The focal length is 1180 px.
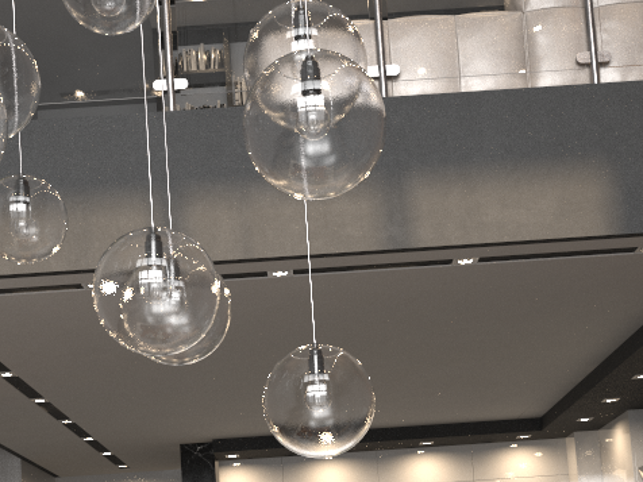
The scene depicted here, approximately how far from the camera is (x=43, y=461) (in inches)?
359

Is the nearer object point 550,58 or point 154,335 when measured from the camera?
point 154,335

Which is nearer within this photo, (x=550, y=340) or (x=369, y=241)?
(x=369, y=241)

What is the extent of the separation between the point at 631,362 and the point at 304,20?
4.63 m

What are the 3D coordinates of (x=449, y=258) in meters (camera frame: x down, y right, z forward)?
(0.07, 0.50, 4.77)

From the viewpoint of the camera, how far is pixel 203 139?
15.5ft

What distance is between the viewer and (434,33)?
16.3 feet

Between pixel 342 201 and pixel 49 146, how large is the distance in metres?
1.14

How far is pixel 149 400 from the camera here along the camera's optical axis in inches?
279

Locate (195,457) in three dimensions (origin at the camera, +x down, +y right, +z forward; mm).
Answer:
(1588, -946, 8728)

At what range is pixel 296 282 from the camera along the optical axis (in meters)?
4.94

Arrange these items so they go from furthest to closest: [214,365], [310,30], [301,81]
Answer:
[214,365] → [310,30] → [301,81]

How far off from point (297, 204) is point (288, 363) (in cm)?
226

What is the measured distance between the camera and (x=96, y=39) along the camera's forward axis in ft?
16.2

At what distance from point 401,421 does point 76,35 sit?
172 inches

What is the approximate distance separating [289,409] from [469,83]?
9.18 feet

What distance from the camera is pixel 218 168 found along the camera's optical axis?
470cm

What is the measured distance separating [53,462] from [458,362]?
400cm

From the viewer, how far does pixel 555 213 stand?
15.3 feet

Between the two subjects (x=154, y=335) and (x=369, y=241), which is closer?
(x=154, y=335)

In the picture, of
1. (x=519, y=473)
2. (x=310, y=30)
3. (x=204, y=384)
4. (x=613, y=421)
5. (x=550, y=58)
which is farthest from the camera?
(x=519, y=473)

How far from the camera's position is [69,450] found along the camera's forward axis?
8.68 m

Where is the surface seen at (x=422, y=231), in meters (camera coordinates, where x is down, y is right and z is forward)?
(-0.03, 0.38, 4.63)
